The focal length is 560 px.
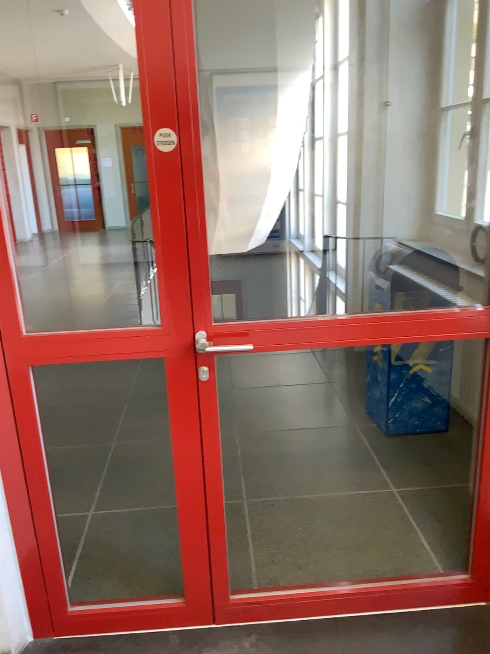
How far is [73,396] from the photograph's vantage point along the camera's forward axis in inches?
154

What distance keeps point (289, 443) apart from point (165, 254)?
1.90 metres

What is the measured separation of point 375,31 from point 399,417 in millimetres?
3029

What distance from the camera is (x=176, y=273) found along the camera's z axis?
1.59 meters

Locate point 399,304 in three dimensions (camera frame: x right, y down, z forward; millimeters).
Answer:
(859, -124, 3108)

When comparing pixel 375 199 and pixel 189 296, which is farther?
pixel 375 199

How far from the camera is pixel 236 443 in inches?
127

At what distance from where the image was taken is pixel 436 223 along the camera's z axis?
3544 mm

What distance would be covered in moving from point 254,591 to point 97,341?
42.3 inches

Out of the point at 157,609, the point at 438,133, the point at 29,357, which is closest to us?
the point at 29,357

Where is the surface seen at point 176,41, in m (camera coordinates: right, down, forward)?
(-0.18, -0.73, 1.42)

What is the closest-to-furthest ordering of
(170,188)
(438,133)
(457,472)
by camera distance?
(170,188)
(457,472)
(438,133)

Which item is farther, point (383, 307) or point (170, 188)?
point (383, 307)

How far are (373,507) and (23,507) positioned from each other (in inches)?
60.8

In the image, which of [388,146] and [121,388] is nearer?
[121,388]

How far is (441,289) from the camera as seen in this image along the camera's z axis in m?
2.92

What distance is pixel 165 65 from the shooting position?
4.69 ft

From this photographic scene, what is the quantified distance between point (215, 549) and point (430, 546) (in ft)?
3.25

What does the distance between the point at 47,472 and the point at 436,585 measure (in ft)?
6.19

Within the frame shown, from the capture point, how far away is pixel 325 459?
119 inches

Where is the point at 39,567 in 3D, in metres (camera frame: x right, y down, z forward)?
(-0.68, 0.80, 1.86)

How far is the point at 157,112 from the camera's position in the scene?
1.47 meters

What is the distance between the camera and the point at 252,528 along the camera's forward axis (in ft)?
8.11
